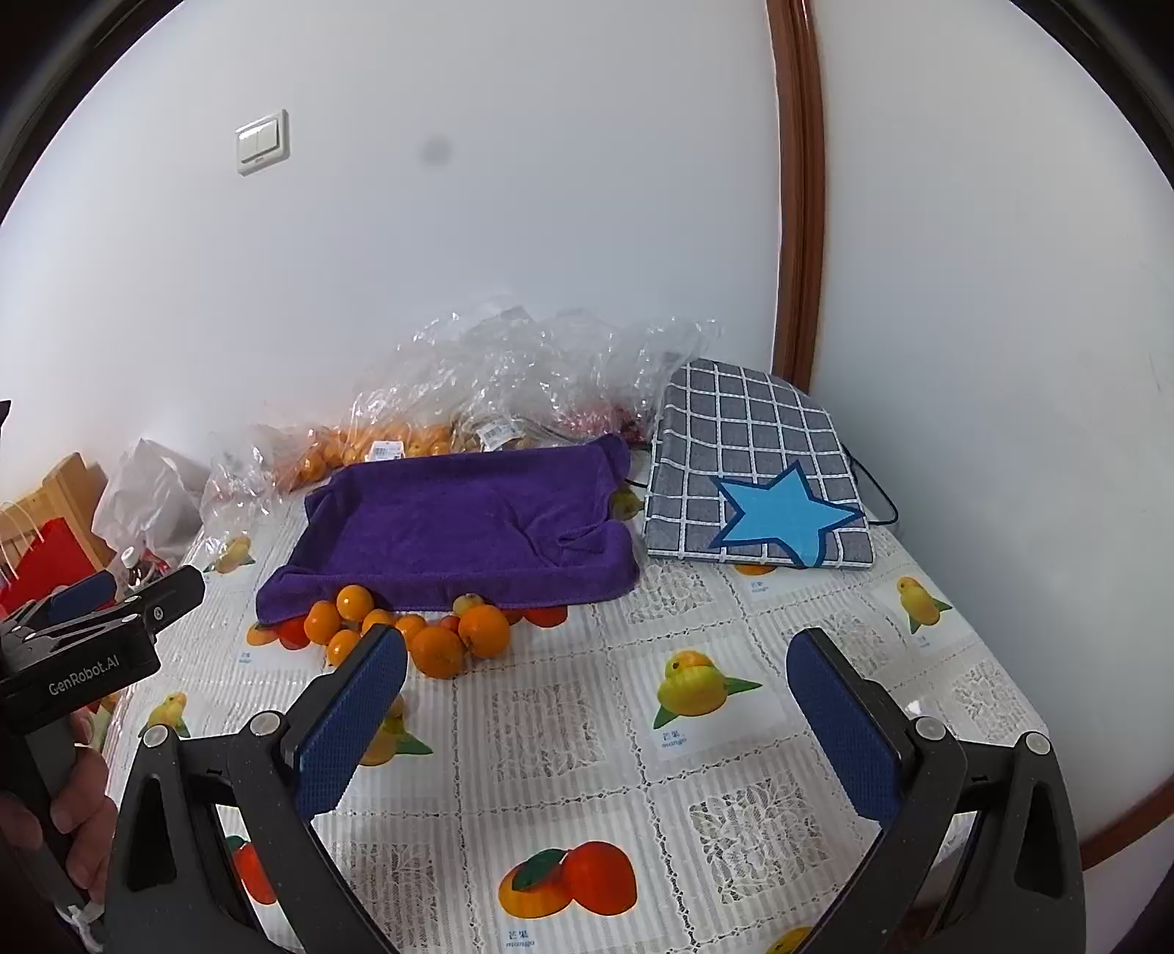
The photo shows the blue star, relative to the purple towel seen at [515, 528], on the right.
Since the large orange seen at [483, 627] won't move, the blue star must go to the left in the image to meet it.
